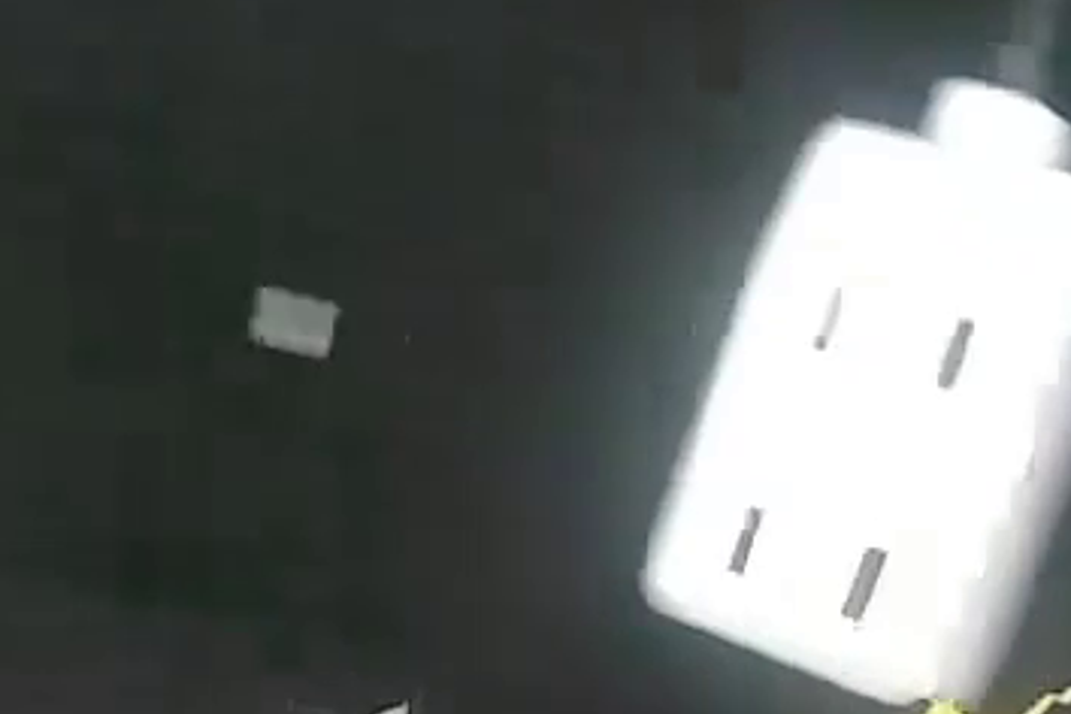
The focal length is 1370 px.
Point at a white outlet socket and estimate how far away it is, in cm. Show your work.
Location: (890, 425)
Endpoints: (801, 670), (1015, 91)
Apparent size = sqrt((1015 - 801)**2 + (670 - 91)**2) = 617 px
Real size ~ 5.5 cm
Depth = focal length * real size / apparent size = 1370 * 5.5 / 617 = 12.2 cm
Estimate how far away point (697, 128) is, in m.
0.140
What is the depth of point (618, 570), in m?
0.148
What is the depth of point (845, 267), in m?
0.121
